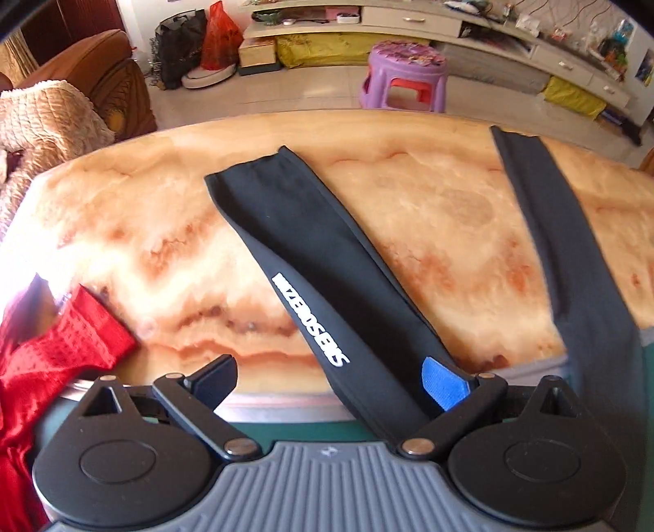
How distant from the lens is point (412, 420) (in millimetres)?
153

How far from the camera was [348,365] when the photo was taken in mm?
164

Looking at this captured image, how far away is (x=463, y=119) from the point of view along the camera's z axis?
29.1 cm

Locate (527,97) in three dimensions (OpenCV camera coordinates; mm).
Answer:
(1081, -1028, 1172)

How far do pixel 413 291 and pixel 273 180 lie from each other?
0.143 metres

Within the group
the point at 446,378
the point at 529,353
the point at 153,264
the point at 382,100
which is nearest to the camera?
the point at 446,378

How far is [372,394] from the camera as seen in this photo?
0.157 metres

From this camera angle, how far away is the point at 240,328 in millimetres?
191

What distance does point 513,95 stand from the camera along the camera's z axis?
1161mm

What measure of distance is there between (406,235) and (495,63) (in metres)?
1.574

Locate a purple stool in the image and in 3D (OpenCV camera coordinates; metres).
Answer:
[404,73], at (0.221, -0.632, 0.735)

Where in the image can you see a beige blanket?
[44,119]

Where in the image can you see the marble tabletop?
[449, 213]

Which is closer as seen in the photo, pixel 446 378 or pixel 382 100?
pixel 446 378

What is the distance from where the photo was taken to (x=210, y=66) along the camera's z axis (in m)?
1.105

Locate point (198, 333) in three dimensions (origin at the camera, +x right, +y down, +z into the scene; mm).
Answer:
(-89, 34, 189)

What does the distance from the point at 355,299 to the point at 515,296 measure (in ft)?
0.407

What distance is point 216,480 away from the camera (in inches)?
1.81

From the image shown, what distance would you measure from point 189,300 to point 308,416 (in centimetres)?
11.6

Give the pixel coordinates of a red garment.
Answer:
(49, 368)

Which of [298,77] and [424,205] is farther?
[298,77]
